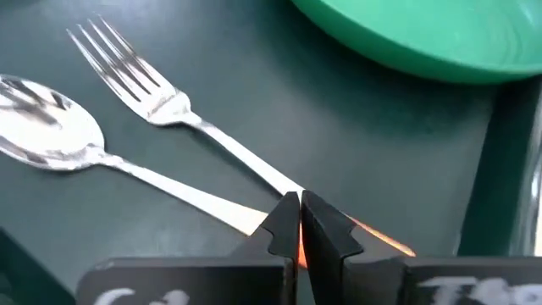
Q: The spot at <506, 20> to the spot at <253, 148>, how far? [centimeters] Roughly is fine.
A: The actual distance between the spot at <506, 20> and the spot at <253, 148> is close to 25 cm.
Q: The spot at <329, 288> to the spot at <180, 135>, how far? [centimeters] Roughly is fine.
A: The actual distance between the spot at <329, 288> and the spot at <180, 135> is close to 10 cm.
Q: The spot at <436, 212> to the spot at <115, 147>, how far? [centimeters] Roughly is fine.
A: The actual distance between the spot at <436, 212> and the spot at <115, 147> is close to 17 cm.
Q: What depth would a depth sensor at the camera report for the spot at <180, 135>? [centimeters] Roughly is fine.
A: The depth of the spot at <180, 135> is 14 cm.
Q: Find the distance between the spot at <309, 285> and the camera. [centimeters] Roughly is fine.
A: From the look of it, the spot at <309, 285> is 12 cm from the camera.
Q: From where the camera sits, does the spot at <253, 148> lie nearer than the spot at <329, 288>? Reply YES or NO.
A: NO.
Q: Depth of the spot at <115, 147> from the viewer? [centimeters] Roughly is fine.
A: The distance between the lens and the spot at <115, 147> is 13 cm.
